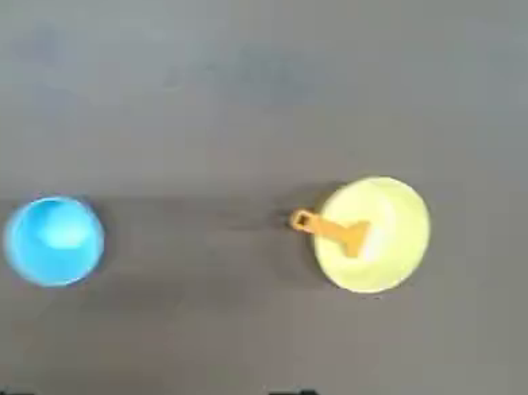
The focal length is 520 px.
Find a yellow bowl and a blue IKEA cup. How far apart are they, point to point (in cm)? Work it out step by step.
Yellow bowl: at (384, 201), depth ≈ 55.6 cm
Blue IKEA cup: at (54, 235), depth ≈ 51.0 cm
Difference in the image plane ≈ 34.1 cm
Depth difference = 55.6 − 51.0 = 4.6 cm
Total distance = √(difference in the image plane² + depth difference²) = √(34.1² + 4.6²) = 34.4 cm
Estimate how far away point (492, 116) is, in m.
0.56
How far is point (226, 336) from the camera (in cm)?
57.3
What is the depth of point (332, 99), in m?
0.53
